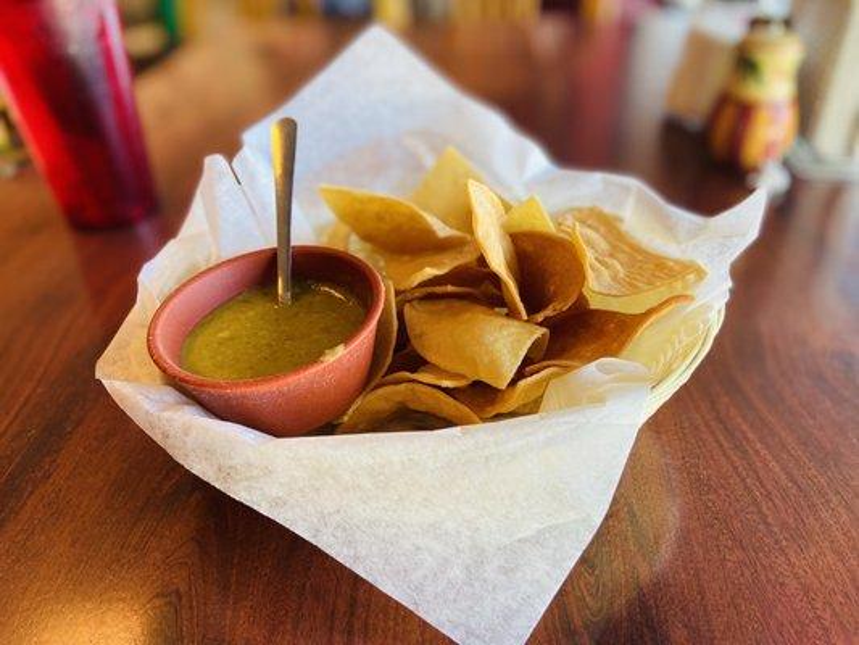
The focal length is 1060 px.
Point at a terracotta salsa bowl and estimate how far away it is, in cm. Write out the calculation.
Location: (274, 391)
Edges: (149, 345), (374, 341)
Size in the image = sqrt((374 - 149)^2 + (345 - 341)^2) = 225 px
True size: about 9.5 cm
Distance = focal length * true size / size in the image = 1060 * 9.5 / 225 = 44.8 cm
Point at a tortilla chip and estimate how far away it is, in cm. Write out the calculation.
Location: (597, 334)
Edges: (526, 368), (690, 299)
Size in the image = sqrt((690 - 526)^2 + (368 - 299)^2) = 178 px
True size: about 8.0 cm
Distance = focal length * true size / size in the image = 1060 * 8.0 / 178 = 47.6 cm
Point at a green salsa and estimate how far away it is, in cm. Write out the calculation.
Location: (271, 331)
Edges: (182, 357), (363, 307)
Size in the image = sqrt((363 - 182)^2 + (357 - 307)^2) = 188 px
True size: about 8.4 cm
Distance = focal length * true size / size in the image = 1060 * 8.4 / 188 = 47.4 cm
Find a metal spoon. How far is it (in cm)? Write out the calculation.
Location: (284, 200)
Edges: (284, 118), (284, 303)
Size in the image = 303 - 118 = 185 px
True size: about 8.7 cm
Distance = focal length * true size / size in the image = 1060 * 8.7 / 185 = 49.8 cm
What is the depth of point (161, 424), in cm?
42.4
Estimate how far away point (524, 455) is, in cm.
41.2
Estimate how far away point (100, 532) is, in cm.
44.0
